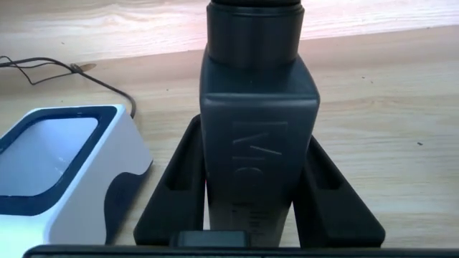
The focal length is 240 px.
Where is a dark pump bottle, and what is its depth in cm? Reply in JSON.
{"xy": [260, 100], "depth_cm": 6.3}
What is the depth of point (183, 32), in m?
0.438
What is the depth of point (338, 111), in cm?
25.3
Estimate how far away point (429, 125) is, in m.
0.219
